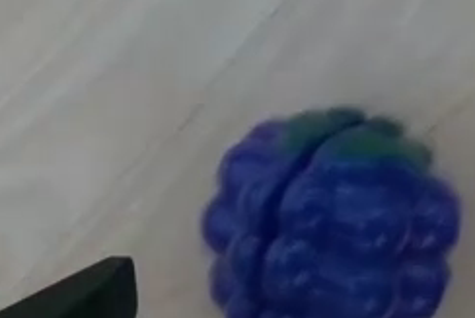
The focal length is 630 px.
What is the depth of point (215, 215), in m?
0.120
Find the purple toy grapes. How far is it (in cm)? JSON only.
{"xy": [331, 285], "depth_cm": 10.8}
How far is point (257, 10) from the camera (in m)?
0.148
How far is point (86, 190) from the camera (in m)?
0.156
